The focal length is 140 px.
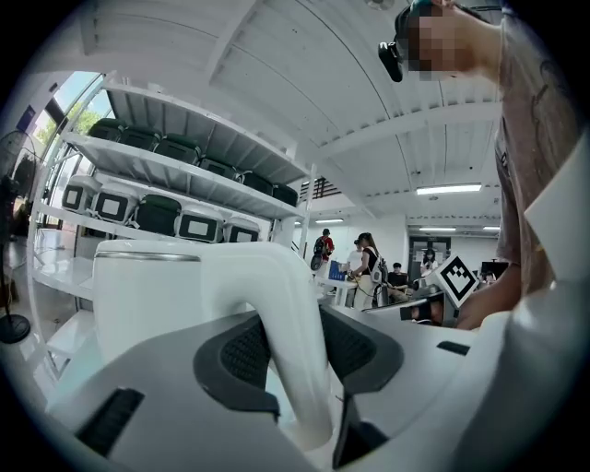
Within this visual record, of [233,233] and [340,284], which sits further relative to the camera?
[340,284]

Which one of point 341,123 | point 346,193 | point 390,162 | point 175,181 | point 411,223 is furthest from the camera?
point 411,223

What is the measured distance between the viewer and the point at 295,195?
134.3 cm

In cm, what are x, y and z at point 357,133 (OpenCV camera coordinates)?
(89.3, -150.3, 163.4)

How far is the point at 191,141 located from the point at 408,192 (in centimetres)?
393.0

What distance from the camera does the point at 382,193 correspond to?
3109 mm

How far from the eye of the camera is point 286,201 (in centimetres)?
127.7

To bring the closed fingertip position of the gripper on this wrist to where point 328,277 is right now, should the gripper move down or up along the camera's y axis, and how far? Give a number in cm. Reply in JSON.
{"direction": "down", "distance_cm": 62.7}

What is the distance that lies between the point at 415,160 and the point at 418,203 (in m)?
1.752

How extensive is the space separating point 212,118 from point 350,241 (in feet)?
15.523

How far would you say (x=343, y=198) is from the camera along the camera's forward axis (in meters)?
4.031

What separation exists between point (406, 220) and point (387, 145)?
3.261 meters

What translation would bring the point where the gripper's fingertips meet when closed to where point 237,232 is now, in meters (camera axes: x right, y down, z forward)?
(-0.455, -0.087, 0.918)

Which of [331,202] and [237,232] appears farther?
[331,202]

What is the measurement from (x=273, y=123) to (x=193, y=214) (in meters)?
1.639

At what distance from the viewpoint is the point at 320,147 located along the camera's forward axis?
2108 millimetres

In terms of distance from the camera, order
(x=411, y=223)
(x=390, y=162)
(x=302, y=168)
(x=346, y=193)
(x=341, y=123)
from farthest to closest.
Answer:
(x=411, y=223)
(x=346, y=193)
(x=390, y=162)
(x=341, y=123)
(x=302, y=168)

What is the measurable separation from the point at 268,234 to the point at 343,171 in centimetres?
216.0

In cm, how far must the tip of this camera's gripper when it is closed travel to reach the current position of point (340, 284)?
203.2

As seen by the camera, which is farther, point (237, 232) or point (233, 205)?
point (233, 205)

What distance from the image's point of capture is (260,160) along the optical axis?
1.223 metres

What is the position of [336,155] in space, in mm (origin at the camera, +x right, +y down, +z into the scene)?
(760, -1497, 2268)

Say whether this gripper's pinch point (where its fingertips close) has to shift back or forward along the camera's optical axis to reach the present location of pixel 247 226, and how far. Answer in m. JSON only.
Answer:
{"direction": "forward", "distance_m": 0.976}

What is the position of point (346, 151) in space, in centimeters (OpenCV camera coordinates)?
(89.1, -150.1, 213.1)

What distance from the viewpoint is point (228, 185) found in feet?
2.630

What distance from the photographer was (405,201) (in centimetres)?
304.4

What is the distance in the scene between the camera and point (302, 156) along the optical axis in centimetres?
191.5
